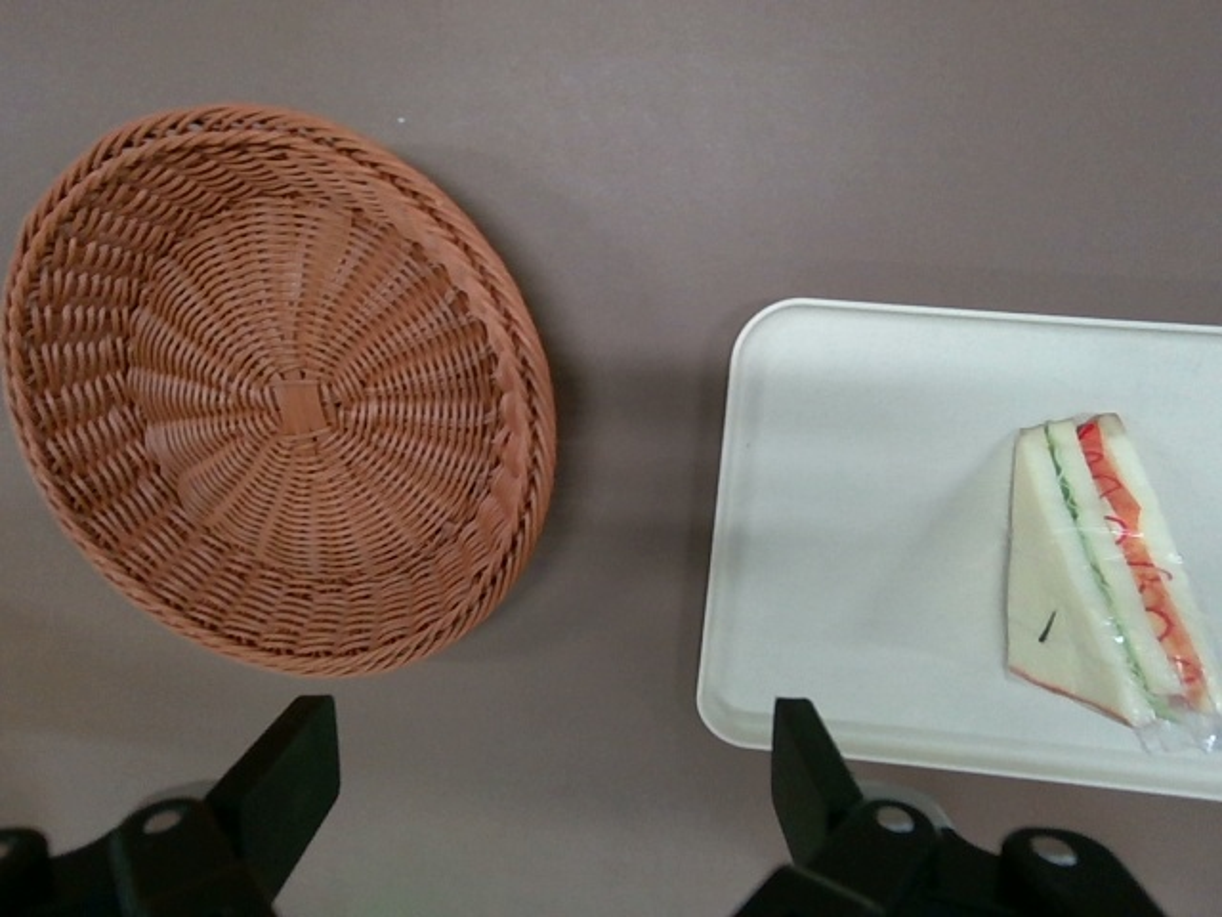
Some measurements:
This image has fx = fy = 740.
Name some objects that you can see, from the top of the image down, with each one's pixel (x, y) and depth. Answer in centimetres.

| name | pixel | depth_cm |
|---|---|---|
| brown wicker basket | [268, 377] | 40.6 |
| white tray | [858, 558] | 41.4 |
| wrapped sandwich | [1102, 612] | 33.1 |

